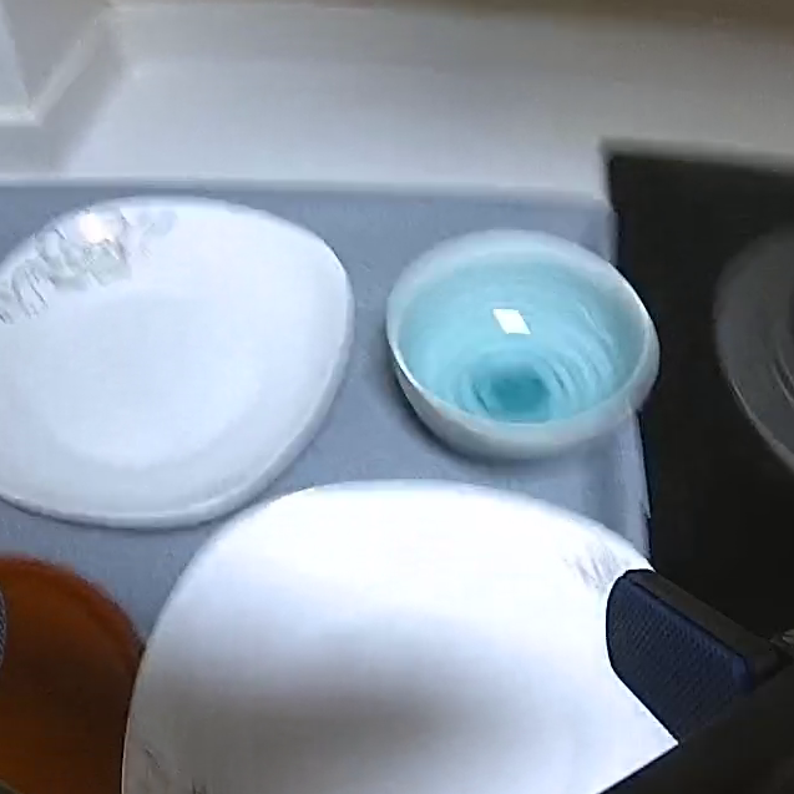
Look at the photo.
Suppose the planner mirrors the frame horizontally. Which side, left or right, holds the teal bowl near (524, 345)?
left
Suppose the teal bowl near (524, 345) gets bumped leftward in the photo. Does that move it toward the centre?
yes
